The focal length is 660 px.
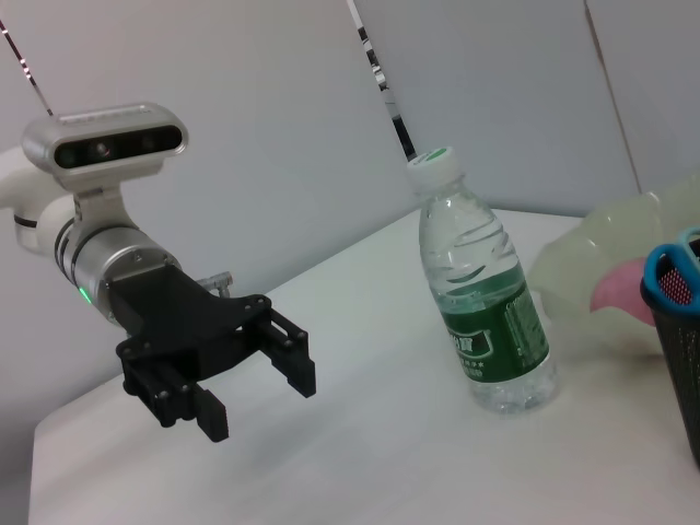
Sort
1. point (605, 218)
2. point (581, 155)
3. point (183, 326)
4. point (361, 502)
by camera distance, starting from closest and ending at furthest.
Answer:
point (183, 326) → point (361, 502) → point (605, 218) → point (581, 155)

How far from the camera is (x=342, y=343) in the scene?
66.6 centimetres

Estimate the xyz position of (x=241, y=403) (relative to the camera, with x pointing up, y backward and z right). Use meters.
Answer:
(-0.133, -0.638, -0.112)

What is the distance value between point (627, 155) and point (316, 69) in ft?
1.500

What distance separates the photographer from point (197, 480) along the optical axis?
537mm

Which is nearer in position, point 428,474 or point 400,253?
point 428,474

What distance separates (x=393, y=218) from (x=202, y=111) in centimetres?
31.8

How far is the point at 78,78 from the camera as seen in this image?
31.85 inches

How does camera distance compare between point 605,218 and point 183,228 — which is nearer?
point 605,218

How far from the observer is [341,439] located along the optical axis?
0.506m

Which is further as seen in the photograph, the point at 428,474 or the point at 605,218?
the point at 605,218

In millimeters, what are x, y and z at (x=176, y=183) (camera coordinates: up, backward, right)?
(107, -874, -238)

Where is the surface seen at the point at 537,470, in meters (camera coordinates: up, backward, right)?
(-0.121, -0.390, 0.105)

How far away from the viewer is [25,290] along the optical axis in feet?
2.686

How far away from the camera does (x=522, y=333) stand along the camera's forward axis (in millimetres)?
425

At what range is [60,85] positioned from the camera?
2.638 feet

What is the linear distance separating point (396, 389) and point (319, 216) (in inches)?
18.11

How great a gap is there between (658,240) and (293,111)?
0.538 meters

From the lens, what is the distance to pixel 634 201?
54.7 cm

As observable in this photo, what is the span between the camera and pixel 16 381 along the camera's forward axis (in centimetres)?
82.6

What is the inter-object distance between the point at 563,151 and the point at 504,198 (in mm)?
156

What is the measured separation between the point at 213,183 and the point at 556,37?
0.476m

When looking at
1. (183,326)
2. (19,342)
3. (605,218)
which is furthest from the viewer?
(19,342)
